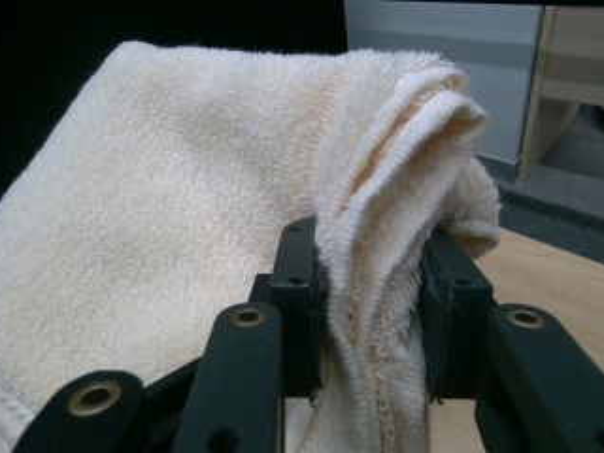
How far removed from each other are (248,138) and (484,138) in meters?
1.49

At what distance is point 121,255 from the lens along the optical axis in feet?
0.42

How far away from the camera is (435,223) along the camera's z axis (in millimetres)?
93

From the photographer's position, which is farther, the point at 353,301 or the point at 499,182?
the point at 499,182

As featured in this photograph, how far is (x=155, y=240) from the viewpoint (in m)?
0.13

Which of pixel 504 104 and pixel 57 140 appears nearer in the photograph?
pixel 57 140

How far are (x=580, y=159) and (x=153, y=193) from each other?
1698mm

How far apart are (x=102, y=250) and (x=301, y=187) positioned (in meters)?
0.07

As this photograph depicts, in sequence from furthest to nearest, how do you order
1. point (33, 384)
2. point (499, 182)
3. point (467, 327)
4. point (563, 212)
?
point (499, 182) → point (563, 212) → point (33, 384) → point (467, 327)

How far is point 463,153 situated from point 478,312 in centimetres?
3.3

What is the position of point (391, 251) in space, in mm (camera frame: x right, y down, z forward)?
(18, 5, 82)

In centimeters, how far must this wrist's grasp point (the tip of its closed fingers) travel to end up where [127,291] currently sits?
6.8

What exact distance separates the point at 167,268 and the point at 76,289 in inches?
1.13

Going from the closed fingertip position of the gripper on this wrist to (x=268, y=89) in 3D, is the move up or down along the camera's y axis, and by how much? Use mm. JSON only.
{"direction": "up", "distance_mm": 41}

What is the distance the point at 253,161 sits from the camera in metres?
0.11

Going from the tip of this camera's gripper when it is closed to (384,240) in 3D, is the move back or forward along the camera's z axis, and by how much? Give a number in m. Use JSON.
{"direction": "back", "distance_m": 0.028}

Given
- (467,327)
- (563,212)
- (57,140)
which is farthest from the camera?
(563,212)

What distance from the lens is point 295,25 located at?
1.23 metres

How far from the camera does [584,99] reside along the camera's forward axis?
1.15 metres

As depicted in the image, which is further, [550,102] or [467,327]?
[550,102]

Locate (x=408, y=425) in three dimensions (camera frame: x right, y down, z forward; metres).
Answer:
(0.022, 0.041, 0.083)

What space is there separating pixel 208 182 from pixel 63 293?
54mm

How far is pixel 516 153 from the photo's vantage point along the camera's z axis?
1.37 metres

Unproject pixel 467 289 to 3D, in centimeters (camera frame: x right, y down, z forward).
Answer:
(2.9, 1.1, 7.0)

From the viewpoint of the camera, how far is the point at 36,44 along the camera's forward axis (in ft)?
2.77

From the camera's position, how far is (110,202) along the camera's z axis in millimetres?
135

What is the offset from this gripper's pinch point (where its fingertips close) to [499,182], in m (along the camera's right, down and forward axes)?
(0.699, -0.167, 1.329)
